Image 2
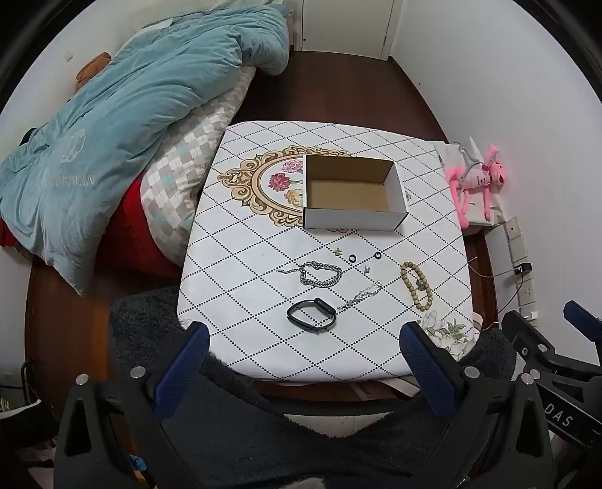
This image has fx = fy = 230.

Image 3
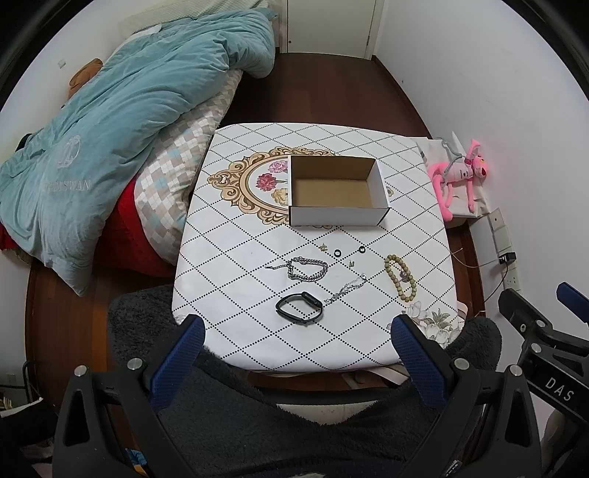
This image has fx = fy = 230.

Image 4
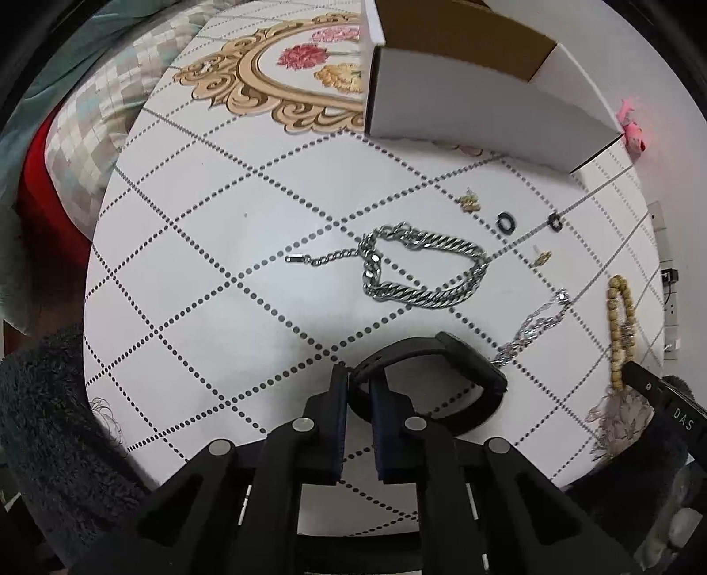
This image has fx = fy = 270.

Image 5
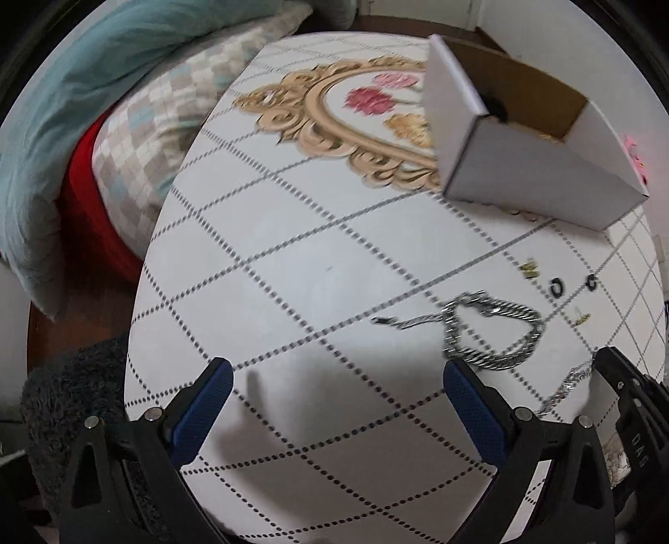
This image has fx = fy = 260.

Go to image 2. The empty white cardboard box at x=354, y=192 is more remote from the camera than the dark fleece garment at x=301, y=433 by 178 mm.
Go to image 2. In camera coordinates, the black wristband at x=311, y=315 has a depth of 366 mm.
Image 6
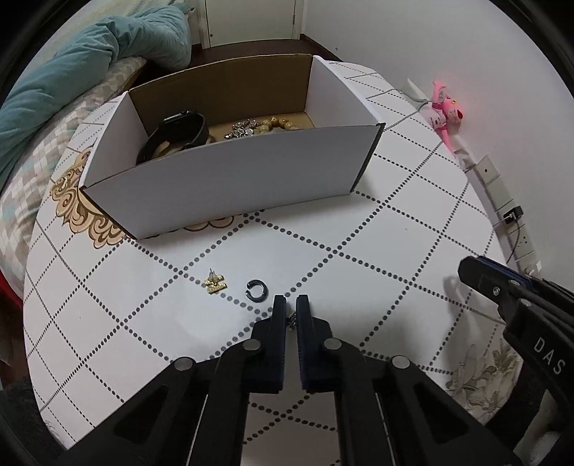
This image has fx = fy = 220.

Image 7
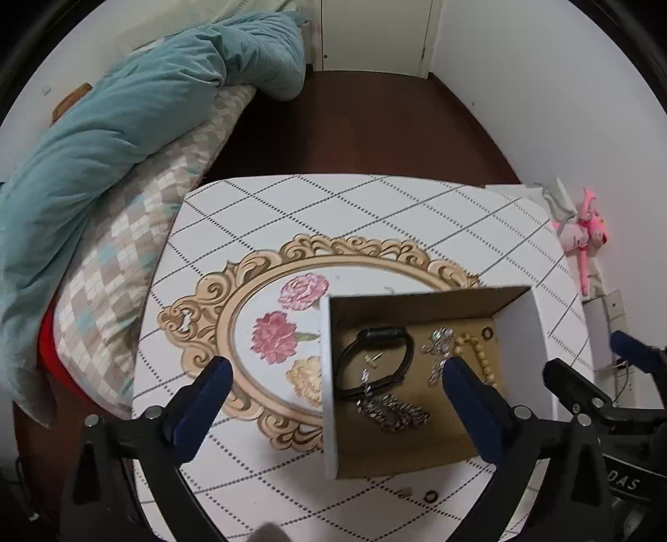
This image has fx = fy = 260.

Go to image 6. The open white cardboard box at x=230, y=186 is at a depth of 123 mm.
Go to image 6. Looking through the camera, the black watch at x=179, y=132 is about 168 mm away.
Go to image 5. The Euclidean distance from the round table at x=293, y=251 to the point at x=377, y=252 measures 49 mm.
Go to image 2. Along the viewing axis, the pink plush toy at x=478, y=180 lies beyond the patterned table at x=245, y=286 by 336 mm.
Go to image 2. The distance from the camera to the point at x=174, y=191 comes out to 423 mm.
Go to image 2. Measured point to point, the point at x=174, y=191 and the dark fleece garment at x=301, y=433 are 507 mm apart.
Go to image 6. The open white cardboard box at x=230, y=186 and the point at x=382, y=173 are 137 mm apart.
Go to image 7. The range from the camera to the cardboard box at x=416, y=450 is 169 mm.
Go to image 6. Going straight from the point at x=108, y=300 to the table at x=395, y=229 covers 231 mm.
